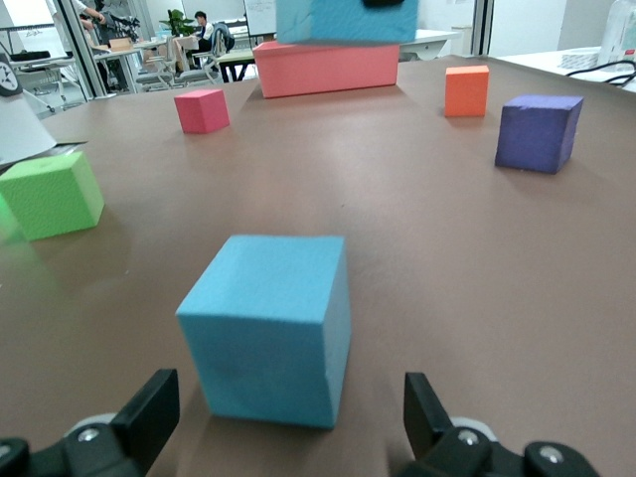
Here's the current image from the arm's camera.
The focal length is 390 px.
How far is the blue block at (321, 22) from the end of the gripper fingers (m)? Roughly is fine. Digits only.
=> 0.17
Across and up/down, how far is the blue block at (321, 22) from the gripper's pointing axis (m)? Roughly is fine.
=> right: 0.01 and up: 0.16
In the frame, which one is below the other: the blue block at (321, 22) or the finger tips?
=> the finger tips
